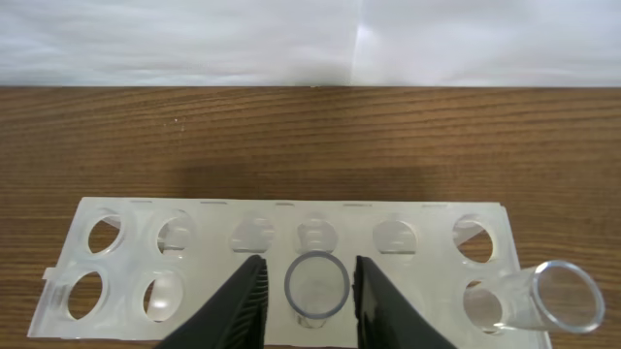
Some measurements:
- Point column 558, row 127 vs point column 69, row 261: how much deeper into the scene is the first?
1) 12.7 cm
2) 20.1 cm
- 1
- Work out whether the white rack at column 281, row 237 or point column 601, row 194 is the more distant one.
1) point column 601, row 194
2) the white rack at column 281, row 237
- 1
- Let me check the distance from the white rack at column 281, row 237 to point column 496, row 118.
1) 22.3 cm
2) 9.9 cm
3) 6.6 cm
4) 14.8 cm
- 1
- camera-to-point column 417, row 260 minus camera-to-point column 250, row 259?
1) 2.8 cm
2) 4.7 cm
- 1
- Depth of point column 77, row 238 from the viewer?
1) 12.9 cm
2) 21.5 cm
3) 7.8 cm
- 1
- Tell me the distance between the camera and point column 496, row 118.
1) 47.0 cm
2) 25.8 cm
- 2
